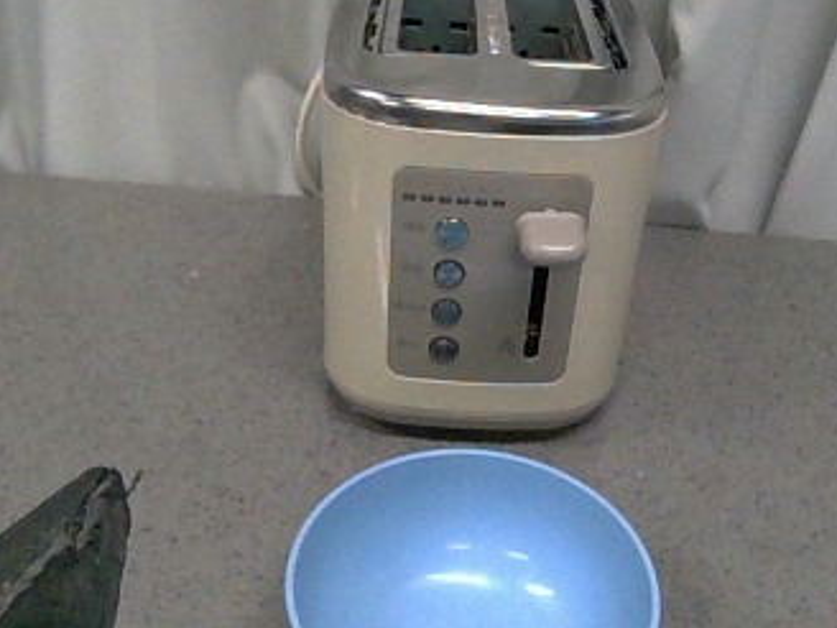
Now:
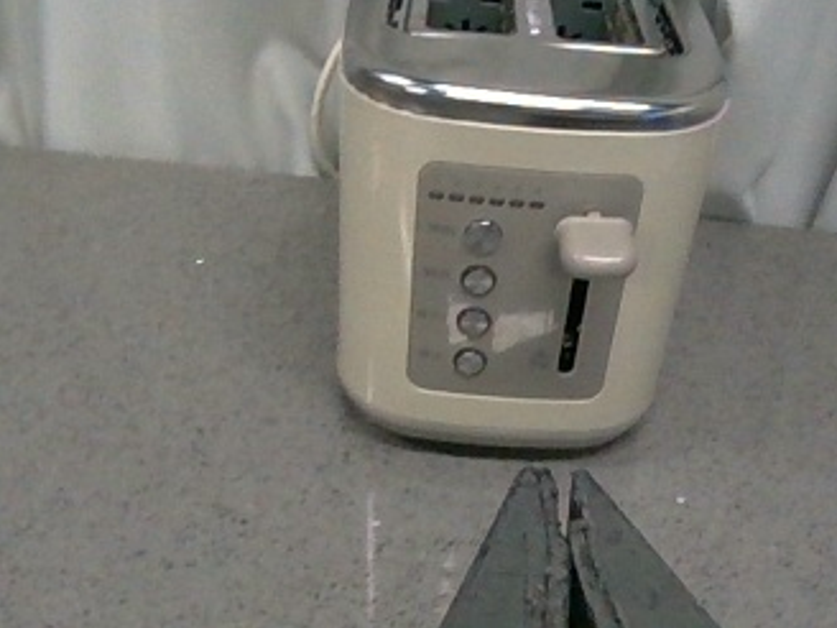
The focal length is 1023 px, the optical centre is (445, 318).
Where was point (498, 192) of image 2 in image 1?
[464, 193]
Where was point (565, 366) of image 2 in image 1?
[530, 351]
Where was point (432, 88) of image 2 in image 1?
[404, 101]
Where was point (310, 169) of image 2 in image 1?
[295, 189]
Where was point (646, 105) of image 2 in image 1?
[594, 113]
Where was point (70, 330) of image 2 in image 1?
[75, 337]
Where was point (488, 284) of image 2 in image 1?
[458, 277]
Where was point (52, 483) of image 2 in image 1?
[64, 471]
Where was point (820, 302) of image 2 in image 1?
[771, 299]
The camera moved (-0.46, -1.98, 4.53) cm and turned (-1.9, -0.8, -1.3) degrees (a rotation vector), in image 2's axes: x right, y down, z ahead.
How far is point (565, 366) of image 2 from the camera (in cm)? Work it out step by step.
In image 1: (530, 351)
Lens distortion: small
Without the rotation = (530, 351) rotated by (1.9, 0.8, 1.3) degrees = (544, 319)
Disparity in y = 319 − 366 = -47 px
Pixels from centre = 319 − 318 = 1 px
Depth = (focal length × move down − pixels from centre × move ahead) / disparity = (1023 × (-1.98) − 1 × 4.53) / (-47) = (-2025.54 − 4.53) / (-47) = -2030.07 / (-47) = 43.2 cm
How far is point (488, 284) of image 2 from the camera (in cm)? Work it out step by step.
In image 1: (458, 277)
Lens distortion: small
Without the rotation = (458, 277) rotated by (1.9, 0.8, 1.3) degrees = (474, 243)
Disparity in y = 243 − 284 = -41 px
Pixels from centre = 243 − 318 = -75 px
Depth = (focal length × move down − pixels from centre × move ahead) / disparity = (1023 × (-1.98) − (-75) × 4.53) / (-41) = (-2025.54 − (-339.75)) / (-41) = -1685.79 / (-41) = 41.1 cm
